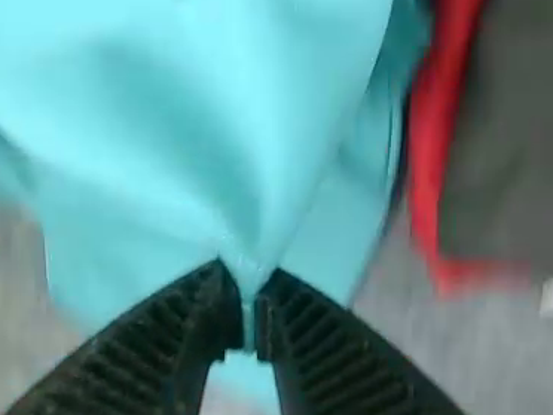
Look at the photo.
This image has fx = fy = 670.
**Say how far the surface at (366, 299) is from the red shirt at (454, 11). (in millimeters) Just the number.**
110

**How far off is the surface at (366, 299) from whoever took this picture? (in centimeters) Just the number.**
25.8

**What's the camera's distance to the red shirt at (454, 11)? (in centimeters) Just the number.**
21.2

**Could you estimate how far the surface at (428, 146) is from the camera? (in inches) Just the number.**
8.6

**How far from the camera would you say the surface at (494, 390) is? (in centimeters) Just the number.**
26.6

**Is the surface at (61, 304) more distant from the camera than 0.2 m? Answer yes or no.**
yes

